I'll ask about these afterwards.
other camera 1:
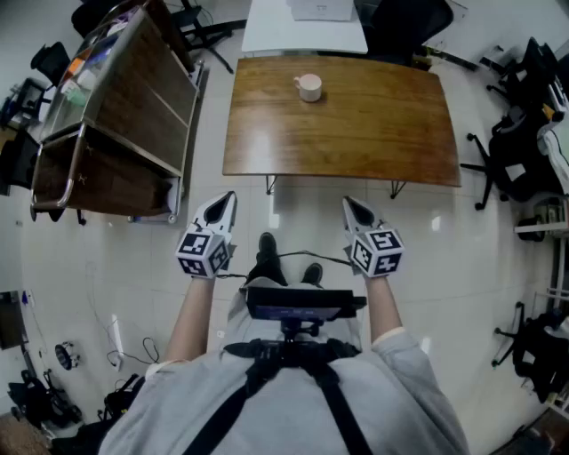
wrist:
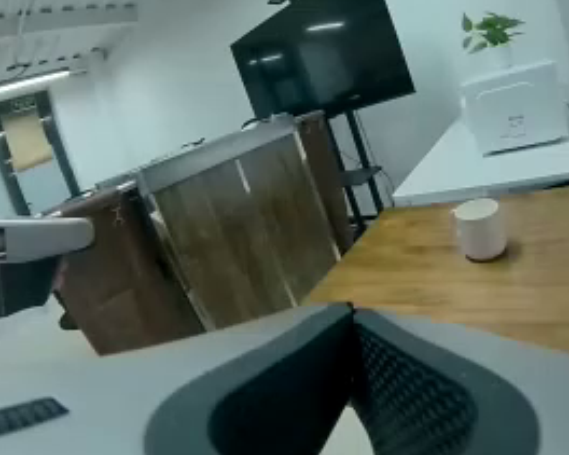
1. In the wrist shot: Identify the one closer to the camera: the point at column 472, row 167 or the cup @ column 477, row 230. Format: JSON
{"result": "cup @ column 477, row 230"}
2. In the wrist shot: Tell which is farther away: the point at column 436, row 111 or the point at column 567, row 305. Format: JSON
{"result": "point at column 436, row 111"}
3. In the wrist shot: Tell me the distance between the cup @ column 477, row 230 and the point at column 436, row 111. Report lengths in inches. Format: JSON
{"result_in": 63.2}
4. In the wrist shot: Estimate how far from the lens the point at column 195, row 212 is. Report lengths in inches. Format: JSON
{"result_in": 42.5}
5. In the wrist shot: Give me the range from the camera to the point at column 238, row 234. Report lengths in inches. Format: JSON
{"result_in": 47.3}
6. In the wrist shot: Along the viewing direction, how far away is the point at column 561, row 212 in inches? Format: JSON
{"result_in": 20.9}
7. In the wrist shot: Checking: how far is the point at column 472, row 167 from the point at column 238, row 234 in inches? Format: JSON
{"result_in": 33.0}
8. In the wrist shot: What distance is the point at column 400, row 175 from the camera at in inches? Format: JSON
{"result_in": 87.0}
